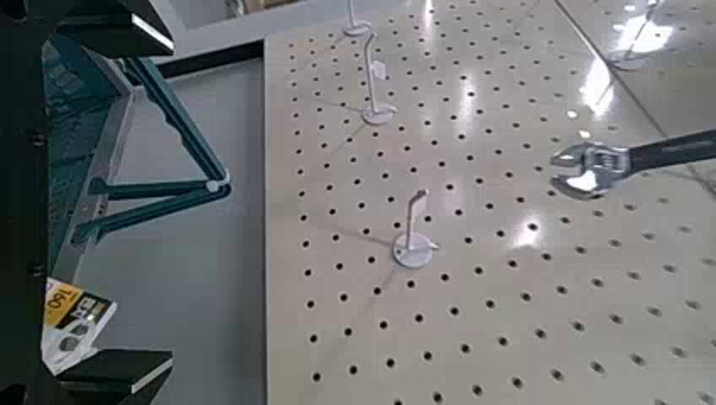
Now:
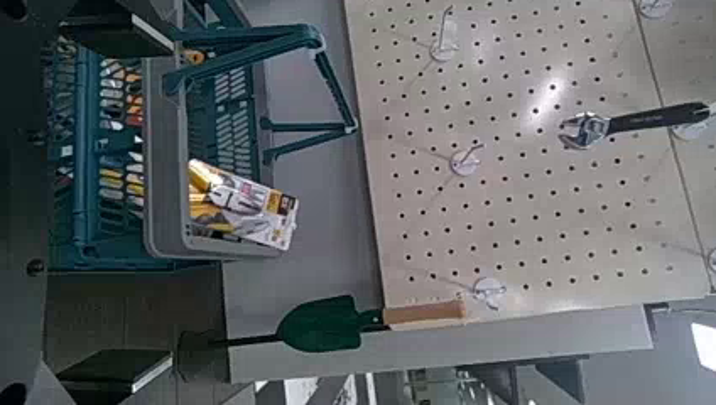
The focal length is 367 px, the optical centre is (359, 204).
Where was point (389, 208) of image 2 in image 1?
[294, 326]
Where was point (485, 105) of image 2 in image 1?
[437, 171]
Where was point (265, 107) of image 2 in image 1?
[107, 165]
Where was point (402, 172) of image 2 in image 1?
[318, 268]
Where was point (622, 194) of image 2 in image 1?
[675, 289]
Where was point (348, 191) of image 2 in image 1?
[242, 304]
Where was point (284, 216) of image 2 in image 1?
[71, 334]
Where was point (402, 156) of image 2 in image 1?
[320, 243]
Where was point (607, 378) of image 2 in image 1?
out of view
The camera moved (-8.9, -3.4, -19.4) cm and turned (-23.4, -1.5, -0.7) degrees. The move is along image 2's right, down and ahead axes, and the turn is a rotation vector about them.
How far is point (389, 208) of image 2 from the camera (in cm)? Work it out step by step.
In image 1: (294, 326)
Lens distortion: small
Without the rotation = (294, 326) rotated by (23.4, 1.5, 0.7) degrees = (306, 171)
Disparity in x = 306 - 389 = -83 px
Pixels from centre = 306 - 359 = -53 px
Depth = (focal length * move right - pixels from centre * move ahead) / disparity = (367 * (-8.9) - (-53) * (-19.4)) / (-83) = (-3266.3 - 1028.2) / (-83) = -4294.5 / (-83) = 51.7 cm
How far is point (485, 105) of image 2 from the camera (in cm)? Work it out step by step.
In image 1: (437, 171)
Lens distortion: small
Without the rotation = (437, 171) rotated by (23.4, 1.5, 0.7) degrees = (460, 5)
Disparity in y = 5 - 105 = -100 px
Pixels from centre = 5 - 204 = -199 px
Depth = (focal length * move down - pixels from centre * move ahead) / disparity = (367 * (-3.4) - (-199) * (-19.4)) / (-100) = (-1247.8 - 3860.6) / (-100) = -5108.4 / (-100) = 51.1 cm
